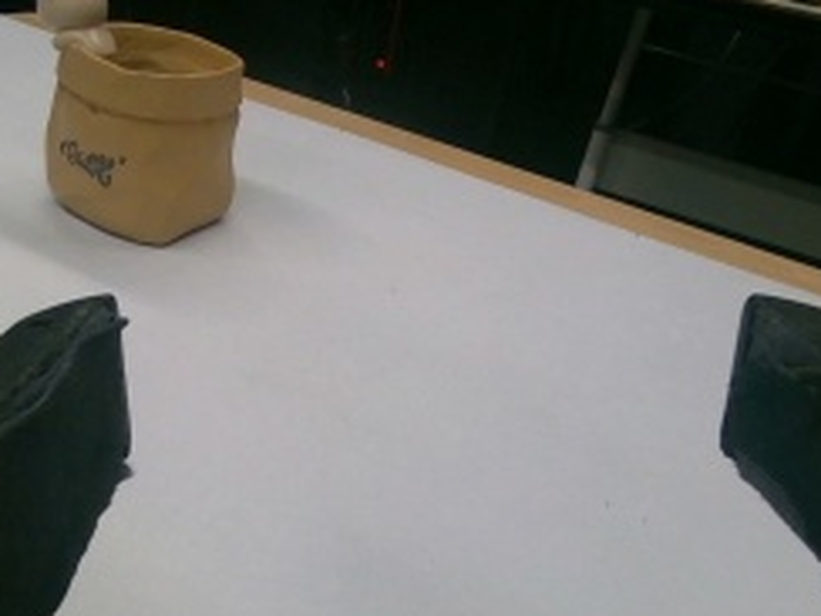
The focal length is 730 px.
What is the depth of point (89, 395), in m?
0.084
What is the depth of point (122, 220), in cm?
31.4
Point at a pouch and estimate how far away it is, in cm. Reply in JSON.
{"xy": [143, 132], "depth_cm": 29.3}
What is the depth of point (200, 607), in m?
0.178
